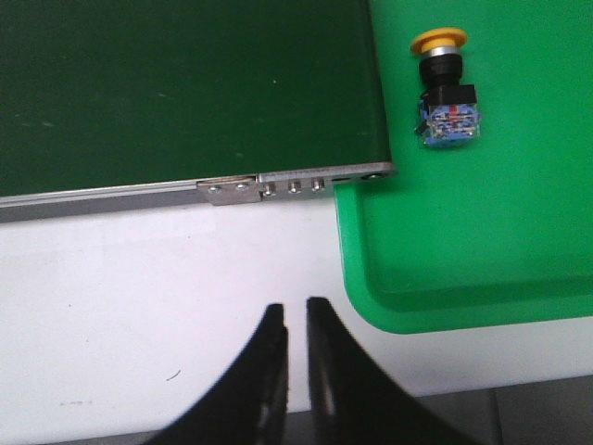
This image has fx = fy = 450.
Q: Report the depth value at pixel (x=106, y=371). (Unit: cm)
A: approx. 28.8 centimeters
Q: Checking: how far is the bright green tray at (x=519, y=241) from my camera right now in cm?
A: approx. 31.0 centimeters
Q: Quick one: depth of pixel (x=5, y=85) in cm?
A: approx. 24.3 centimeters
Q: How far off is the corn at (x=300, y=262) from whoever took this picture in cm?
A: I can't tell, because I don't see any corn.
